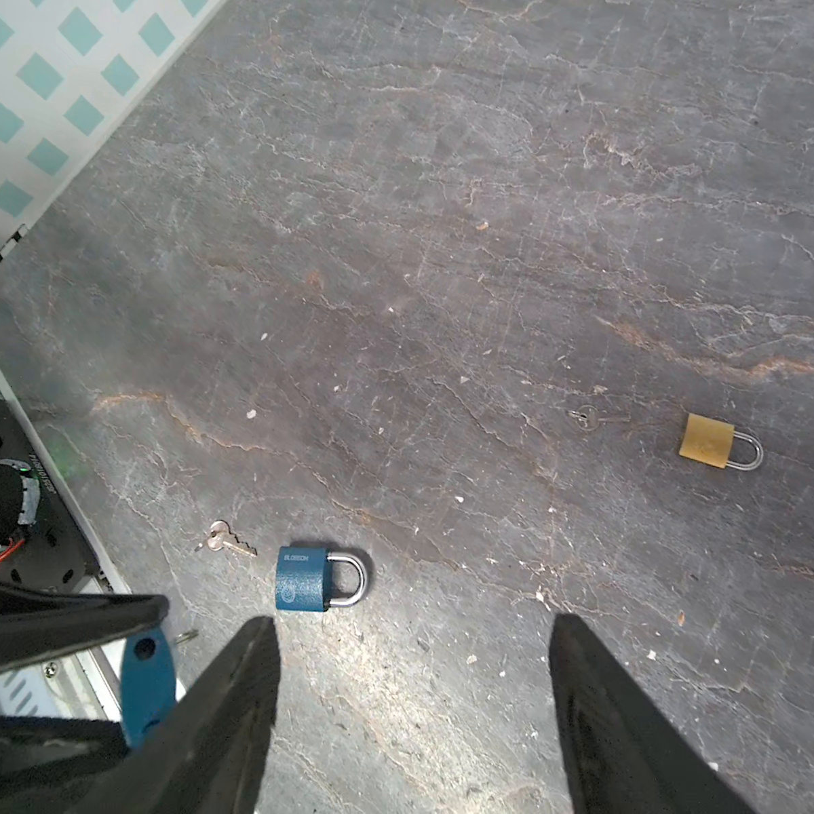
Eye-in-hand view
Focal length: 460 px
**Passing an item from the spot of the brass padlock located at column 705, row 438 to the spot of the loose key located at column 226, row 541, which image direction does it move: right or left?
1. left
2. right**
1

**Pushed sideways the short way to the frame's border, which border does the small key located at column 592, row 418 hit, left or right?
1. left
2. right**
2

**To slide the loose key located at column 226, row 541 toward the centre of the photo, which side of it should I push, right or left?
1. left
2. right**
1

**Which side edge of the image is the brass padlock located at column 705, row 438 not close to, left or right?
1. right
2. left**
2

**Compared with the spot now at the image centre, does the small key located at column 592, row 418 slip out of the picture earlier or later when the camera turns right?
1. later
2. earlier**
1

